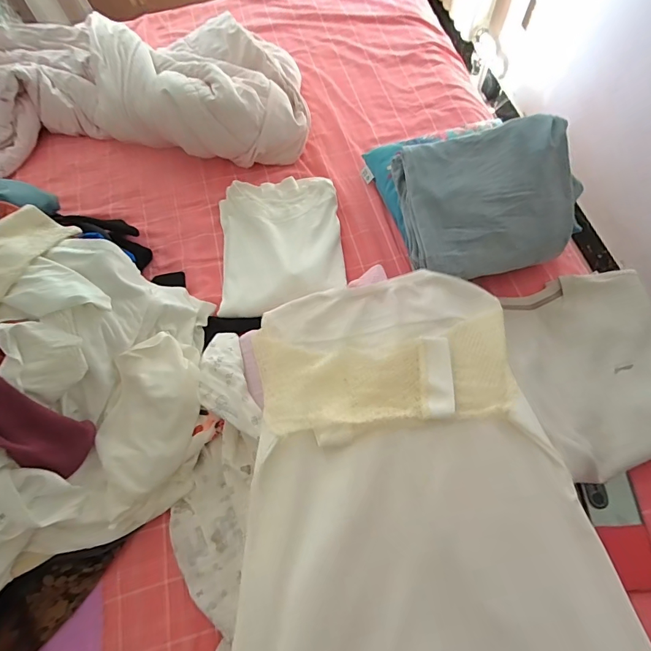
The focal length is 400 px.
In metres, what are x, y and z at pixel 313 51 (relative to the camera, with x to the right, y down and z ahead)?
(-0.035, -0.809, 1.180)

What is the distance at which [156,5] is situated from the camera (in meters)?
1.994

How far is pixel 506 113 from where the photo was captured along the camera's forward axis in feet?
5.709

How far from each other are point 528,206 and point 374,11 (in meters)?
0.972

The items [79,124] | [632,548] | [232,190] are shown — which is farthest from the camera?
[79,124]

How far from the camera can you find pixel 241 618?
47.7 cm

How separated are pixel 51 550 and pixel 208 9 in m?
1.542

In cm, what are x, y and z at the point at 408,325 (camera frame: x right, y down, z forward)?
(13.2, 0.0, 63.5)

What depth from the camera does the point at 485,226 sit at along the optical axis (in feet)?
2.264

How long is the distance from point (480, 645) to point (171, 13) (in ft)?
5.779

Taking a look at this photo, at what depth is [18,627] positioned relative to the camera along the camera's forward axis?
0.603 meters

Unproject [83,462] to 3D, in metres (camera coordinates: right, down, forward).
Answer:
(-0.370, 0.210, 0.612)

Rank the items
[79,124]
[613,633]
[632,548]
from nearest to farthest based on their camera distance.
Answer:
[613,633] → [632,548] → [79,124]

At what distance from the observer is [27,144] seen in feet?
3.432

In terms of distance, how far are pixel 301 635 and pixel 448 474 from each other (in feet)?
0.860

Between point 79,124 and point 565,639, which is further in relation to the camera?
point 79,124

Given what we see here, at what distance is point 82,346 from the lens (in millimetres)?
595

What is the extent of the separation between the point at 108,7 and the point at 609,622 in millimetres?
2679

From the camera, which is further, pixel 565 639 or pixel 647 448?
pixel 647 448

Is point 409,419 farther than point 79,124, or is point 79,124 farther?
point 79,124

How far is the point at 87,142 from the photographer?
3.476 ft

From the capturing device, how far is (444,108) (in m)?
1.048

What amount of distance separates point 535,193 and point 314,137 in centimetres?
56.5
